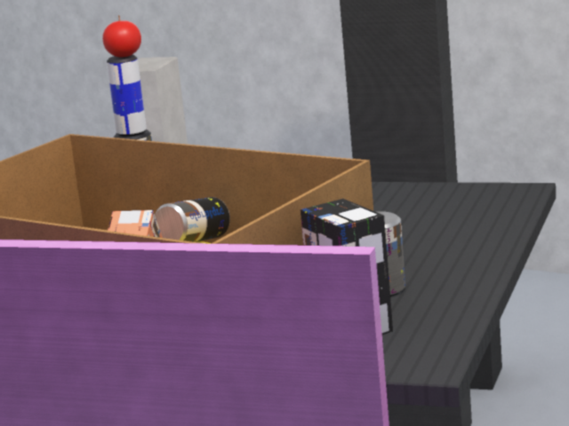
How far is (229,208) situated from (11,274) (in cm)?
87.3

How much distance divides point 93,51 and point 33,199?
2816 millimetres

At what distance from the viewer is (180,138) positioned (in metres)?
4.097

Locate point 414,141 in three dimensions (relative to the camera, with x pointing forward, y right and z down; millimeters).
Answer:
(3238, 291, -160)

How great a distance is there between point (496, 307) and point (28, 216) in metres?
0.837

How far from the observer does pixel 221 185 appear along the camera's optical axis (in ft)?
7.638

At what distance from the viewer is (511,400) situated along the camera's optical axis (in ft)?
11.972

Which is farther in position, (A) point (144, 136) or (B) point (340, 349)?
(A) point (144, 136)

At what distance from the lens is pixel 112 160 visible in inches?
96.30

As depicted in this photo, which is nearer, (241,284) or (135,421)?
(241,284)

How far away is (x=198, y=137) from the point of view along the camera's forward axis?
16.543 ft

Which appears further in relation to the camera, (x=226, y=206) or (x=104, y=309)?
(x=226, y=206)

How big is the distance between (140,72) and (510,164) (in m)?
1.214

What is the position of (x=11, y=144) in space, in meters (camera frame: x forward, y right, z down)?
(5.533, -1.045, -0.263)

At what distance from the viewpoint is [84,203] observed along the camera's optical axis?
2.515 meters

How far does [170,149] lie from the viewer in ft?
7.763

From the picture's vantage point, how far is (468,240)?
7.499 ft
